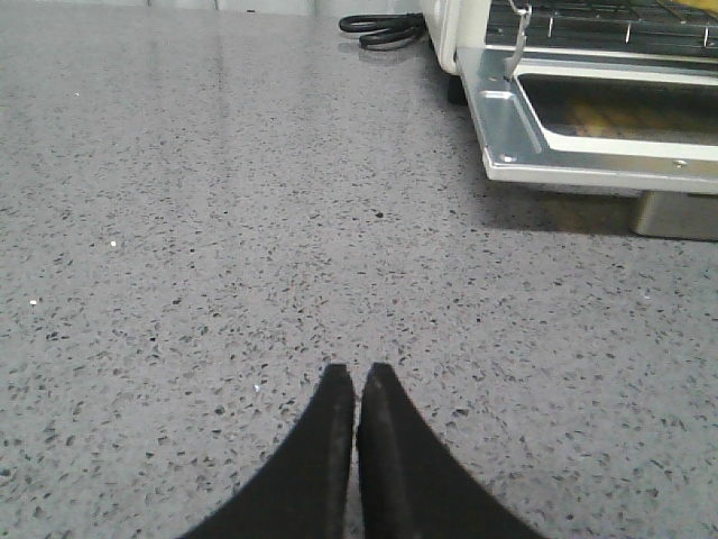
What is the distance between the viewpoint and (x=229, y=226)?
0.25m

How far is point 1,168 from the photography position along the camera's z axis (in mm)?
282

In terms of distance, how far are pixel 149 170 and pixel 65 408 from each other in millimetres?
155

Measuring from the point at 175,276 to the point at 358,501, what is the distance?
11.5 centimetres

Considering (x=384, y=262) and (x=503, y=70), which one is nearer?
(x=384, y=262)

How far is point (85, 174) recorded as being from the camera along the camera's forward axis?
0.28 m

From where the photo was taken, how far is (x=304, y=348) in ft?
0.62

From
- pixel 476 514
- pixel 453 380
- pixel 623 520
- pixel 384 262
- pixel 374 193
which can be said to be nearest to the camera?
pixel 476 514

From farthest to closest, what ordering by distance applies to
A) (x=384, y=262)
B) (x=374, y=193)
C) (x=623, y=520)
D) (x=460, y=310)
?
(x=374, y=193) > (x=384, y=262) > (x=460, y=310) > (x=623, y=520)

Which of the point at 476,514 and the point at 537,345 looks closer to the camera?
the point at 476,514

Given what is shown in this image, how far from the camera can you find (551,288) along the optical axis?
22.2 cm

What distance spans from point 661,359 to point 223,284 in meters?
0.16

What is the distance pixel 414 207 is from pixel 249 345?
11.7cm

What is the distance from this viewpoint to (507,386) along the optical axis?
7.02 inches

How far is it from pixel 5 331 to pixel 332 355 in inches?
4.41

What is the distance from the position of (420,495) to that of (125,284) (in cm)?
17.6

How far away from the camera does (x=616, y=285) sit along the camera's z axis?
22.5 cm

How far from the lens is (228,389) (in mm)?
173

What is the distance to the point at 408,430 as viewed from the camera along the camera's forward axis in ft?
0.27

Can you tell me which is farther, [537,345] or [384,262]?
[384,262]

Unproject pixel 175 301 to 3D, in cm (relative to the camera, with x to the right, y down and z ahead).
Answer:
(-6.9, 2.1, 20.6)

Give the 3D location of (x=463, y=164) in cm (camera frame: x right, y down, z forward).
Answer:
(5.9, -4.6, 31.3)

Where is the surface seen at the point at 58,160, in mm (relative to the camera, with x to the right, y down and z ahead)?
(-159, -45, 293)
